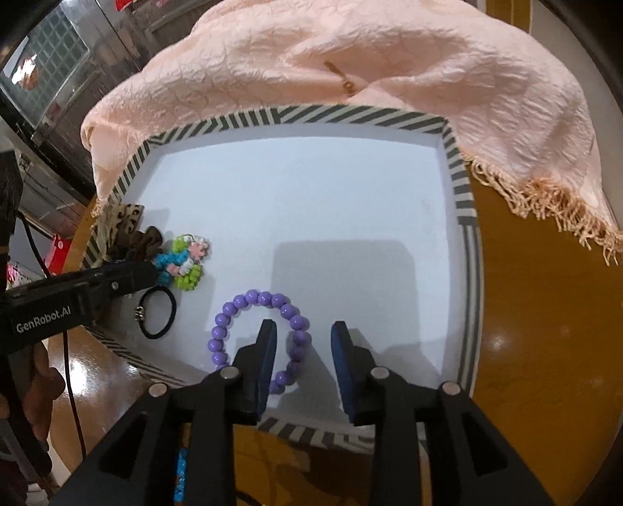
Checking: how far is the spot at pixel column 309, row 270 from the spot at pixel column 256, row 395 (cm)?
I get 10 centimetres.
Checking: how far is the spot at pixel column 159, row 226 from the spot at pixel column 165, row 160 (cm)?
I get 11 centimetres.
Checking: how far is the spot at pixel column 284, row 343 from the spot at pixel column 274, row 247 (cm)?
I get 7 centimetres.
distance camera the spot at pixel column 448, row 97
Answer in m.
About 0.14 metres.
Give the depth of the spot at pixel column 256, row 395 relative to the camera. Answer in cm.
About 7 centimetres.
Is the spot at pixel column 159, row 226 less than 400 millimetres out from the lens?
Yes
